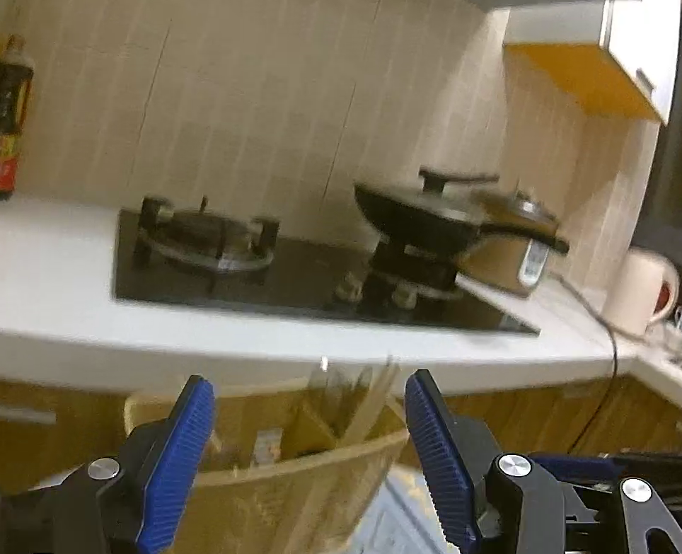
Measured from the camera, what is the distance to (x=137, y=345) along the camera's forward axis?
33.9 centimetres

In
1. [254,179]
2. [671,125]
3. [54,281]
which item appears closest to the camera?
[54,281]

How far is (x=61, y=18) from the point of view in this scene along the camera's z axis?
2.003ft

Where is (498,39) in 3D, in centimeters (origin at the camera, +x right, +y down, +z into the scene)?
(47.2, -69.1, 108.0)

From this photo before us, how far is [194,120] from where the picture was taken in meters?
0.82

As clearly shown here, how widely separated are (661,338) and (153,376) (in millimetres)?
1422

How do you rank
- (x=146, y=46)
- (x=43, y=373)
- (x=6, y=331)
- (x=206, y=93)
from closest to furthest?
(x=6, y=331), (x=43, y=373), (x=146, y=46), (x=206, y=93)

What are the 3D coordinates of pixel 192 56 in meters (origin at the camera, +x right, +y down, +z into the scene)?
(-0.295, -0.451, 0.768)

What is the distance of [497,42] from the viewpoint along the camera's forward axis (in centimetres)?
108.3

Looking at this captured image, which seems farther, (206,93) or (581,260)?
(581,260)

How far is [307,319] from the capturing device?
515mm

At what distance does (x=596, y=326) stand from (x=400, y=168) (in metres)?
0.67

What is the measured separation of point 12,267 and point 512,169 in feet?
4.30

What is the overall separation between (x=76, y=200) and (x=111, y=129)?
160 millimetres

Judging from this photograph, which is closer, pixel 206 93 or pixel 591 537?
pixel 591 537

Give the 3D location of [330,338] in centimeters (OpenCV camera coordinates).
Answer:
(-1.2, 6.8, 48.2)

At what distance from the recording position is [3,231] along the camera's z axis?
0.47 meters

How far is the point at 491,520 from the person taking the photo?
0.229 feet

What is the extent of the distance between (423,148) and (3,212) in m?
0.97

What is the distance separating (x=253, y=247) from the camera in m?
0.70

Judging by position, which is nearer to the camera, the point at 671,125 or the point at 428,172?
the point at 428,172

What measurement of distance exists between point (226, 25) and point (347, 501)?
0.87 m

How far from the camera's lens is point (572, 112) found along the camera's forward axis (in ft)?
4.34
